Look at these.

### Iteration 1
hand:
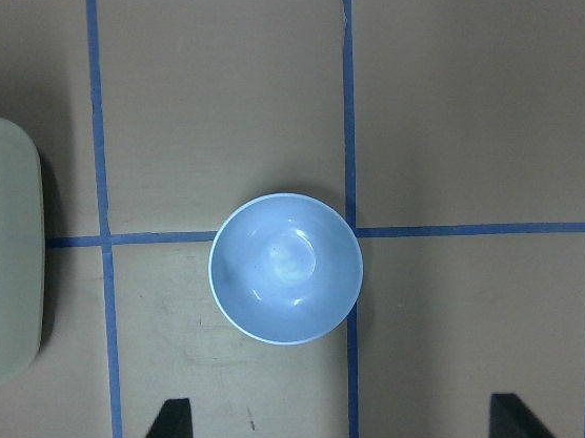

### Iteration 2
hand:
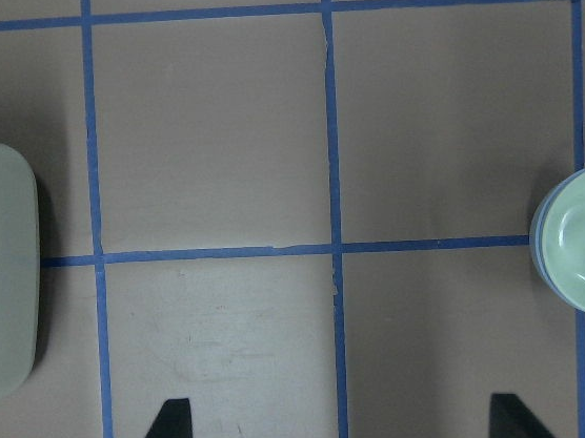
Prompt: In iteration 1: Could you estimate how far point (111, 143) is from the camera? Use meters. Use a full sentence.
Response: From where the picture was taken, point (111, 143) is about 0.48 meters away.

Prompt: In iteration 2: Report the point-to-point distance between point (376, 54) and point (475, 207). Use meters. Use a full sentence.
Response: In the real scene, point (376, 54) and point (475, 207) are separated by 0.18 meters, point to point.

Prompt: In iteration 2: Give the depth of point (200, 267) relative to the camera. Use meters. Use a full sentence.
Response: By my estimate, point (200, 267) is 0.49 meters from the camera.

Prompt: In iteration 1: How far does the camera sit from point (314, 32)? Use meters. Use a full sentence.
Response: Along the camera's viewing axis, point (314, 32) is 0.47 meters out.

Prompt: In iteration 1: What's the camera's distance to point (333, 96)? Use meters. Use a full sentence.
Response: Relative to the camera, point (333, 96) sits at a depth of 0.47 meters.

